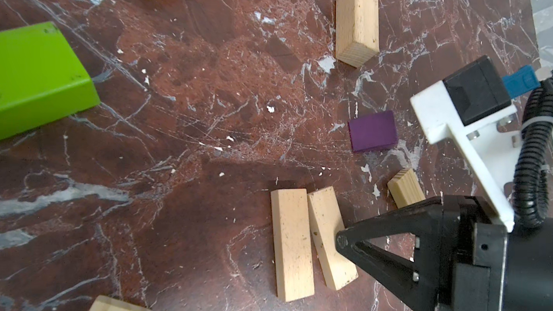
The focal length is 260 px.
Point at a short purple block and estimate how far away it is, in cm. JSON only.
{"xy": [372, 129], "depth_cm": 24.5}
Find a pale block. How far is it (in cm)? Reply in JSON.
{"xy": [325, 219], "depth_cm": 20.8}
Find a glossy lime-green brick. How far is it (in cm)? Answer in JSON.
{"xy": [11, 80], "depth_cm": 11.4}
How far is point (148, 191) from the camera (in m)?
0.161
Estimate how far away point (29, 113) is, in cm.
12.4
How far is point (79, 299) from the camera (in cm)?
14.0
